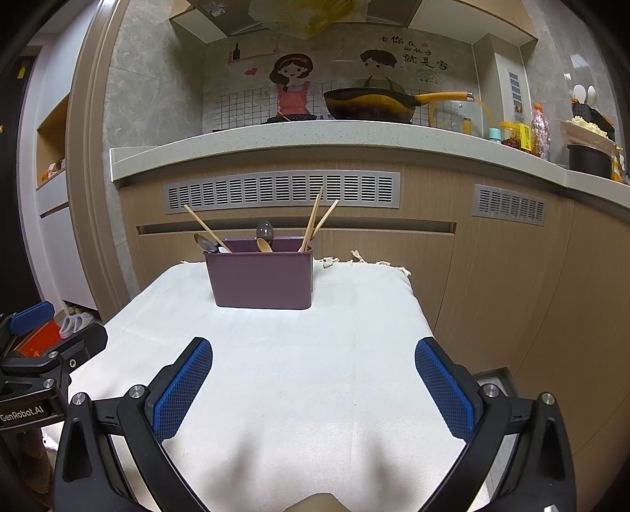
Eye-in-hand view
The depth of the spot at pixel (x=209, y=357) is 10 cm.
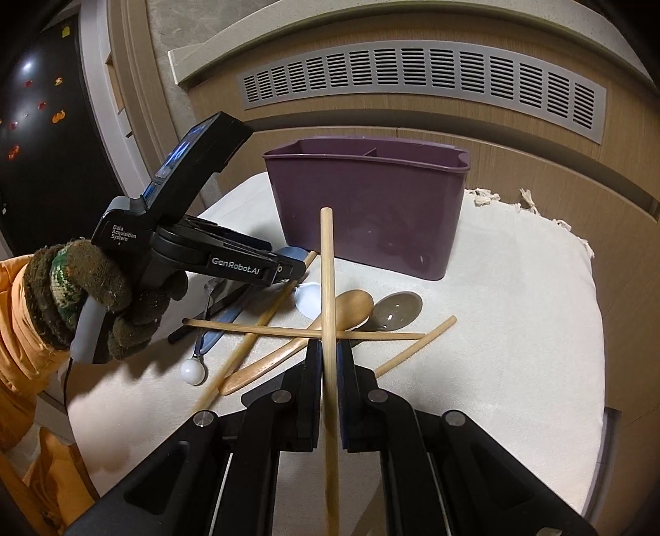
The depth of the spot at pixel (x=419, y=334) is 18 cm.
